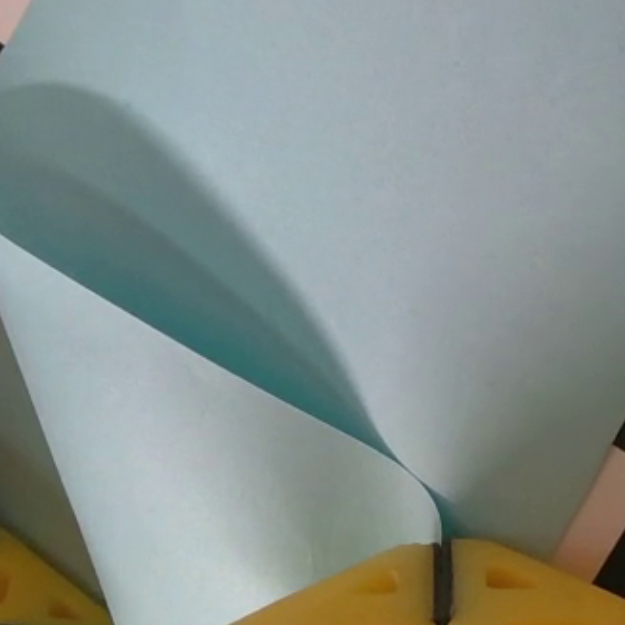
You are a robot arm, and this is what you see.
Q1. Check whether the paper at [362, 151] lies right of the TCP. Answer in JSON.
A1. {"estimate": false}

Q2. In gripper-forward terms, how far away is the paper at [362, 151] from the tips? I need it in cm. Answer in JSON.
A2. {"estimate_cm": 2.2}

